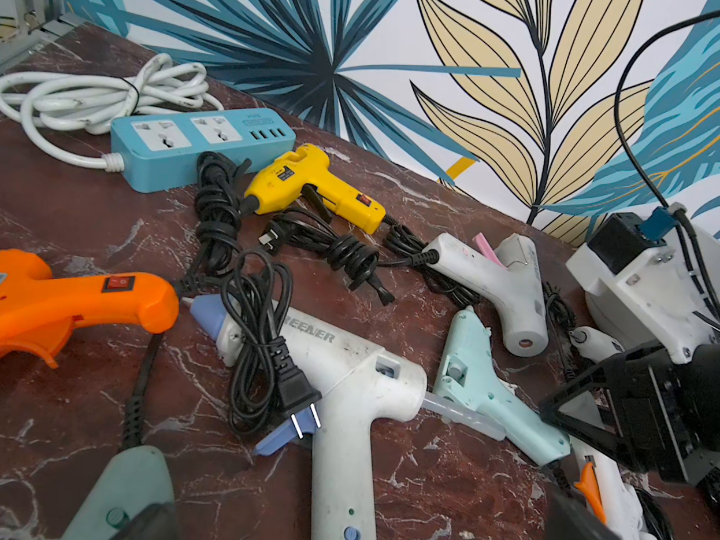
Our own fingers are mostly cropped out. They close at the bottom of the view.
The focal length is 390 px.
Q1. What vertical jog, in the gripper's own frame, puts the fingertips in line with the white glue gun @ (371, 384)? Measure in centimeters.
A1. 7.3 centimeters down

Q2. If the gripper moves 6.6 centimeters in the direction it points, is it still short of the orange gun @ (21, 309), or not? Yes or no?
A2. yes

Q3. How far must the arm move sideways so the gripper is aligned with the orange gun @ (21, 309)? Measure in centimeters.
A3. 17.3 centimeters left

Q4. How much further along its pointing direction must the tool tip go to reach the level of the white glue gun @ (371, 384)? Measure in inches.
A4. roughly 5.4 inches

